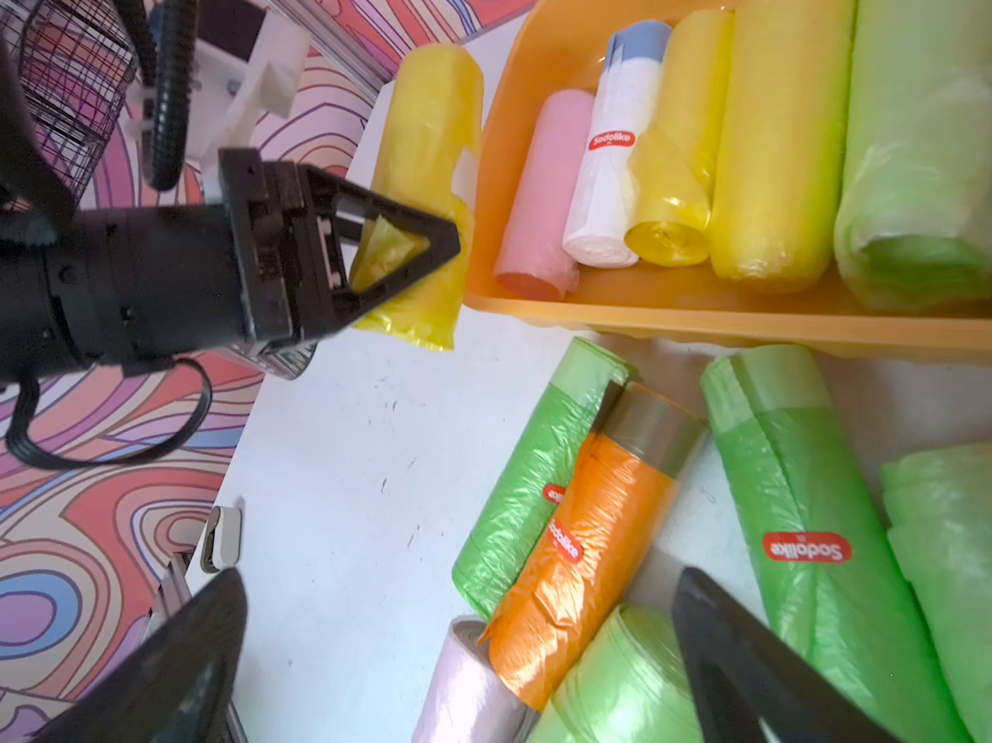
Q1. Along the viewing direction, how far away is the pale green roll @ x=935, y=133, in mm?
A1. ~161 mm.

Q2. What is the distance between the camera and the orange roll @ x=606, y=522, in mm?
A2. ~215 mm.

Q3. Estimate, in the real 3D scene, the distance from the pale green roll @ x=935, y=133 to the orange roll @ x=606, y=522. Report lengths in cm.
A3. ~18.6 cm.

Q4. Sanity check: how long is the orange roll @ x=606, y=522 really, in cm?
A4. ~14.7 cm.

